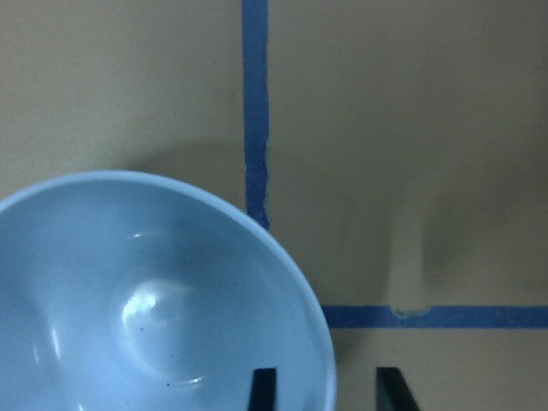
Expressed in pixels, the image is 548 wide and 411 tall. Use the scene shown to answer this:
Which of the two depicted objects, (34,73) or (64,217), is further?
(34,73)

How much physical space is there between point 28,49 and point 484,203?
0.624 feet

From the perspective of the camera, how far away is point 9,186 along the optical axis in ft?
0.705

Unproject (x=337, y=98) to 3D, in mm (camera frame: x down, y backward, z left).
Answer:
(-41, -197, -25)

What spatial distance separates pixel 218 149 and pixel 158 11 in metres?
0.057

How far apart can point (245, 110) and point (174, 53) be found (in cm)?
3.5

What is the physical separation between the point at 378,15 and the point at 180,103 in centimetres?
8.3

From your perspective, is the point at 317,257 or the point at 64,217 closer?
the point at 64,217

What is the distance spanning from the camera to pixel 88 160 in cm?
20.9

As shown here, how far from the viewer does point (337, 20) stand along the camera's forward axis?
0.631ft

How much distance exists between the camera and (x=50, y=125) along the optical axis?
8.21 inches

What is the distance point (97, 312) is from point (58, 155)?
0.066 m

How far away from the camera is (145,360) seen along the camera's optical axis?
0.704 feet

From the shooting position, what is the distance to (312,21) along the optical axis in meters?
0.193

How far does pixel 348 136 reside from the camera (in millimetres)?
198

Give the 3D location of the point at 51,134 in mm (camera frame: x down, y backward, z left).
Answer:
(-29, -209, 90)

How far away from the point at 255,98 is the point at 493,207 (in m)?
0.103

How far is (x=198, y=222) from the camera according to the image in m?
0.194

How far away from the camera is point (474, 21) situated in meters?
0.188

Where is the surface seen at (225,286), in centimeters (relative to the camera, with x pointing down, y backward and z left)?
(3.3, -20.8, 2.0)
